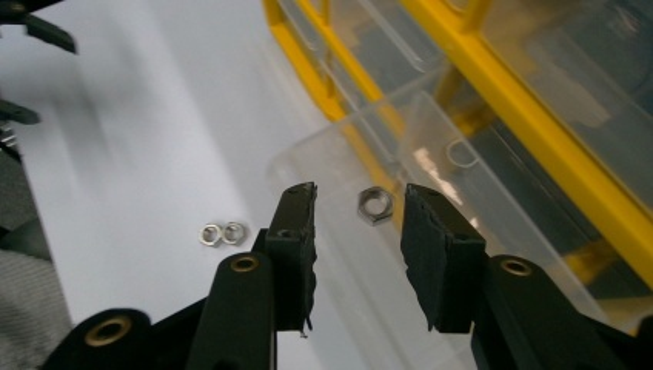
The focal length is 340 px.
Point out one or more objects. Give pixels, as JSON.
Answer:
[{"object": "steel nut", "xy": [375, 205]}]

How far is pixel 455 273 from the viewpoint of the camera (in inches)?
2.79

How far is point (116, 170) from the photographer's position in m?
0.363

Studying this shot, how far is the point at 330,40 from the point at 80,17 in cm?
39.9

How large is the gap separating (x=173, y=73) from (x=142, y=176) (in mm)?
136

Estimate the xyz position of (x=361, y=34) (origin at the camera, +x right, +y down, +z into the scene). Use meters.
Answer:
(0.023, -0.099, 0.220)

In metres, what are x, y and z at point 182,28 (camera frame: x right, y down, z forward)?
(-0.186, -0.203, 0.432)

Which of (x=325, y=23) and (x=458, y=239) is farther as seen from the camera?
(x=325, y=23)

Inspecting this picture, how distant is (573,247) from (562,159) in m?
0.123

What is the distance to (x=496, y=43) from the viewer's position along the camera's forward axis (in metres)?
0.128

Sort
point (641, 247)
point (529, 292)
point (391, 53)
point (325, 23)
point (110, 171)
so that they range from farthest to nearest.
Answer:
point (110, 171) → point (325, 23) → point (391, 53) → point (641, 247) → point (529, 292)

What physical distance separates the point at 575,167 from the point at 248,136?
310mm

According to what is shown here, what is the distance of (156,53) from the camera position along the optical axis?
16.48 inches

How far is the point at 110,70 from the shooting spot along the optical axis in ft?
1.355

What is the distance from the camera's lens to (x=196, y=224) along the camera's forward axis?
0.336 m

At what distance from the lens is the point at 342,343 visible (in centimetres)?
29.1

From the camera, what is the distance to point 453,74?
15.5 cm

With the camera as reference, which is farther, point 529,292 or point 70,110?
point 70,110
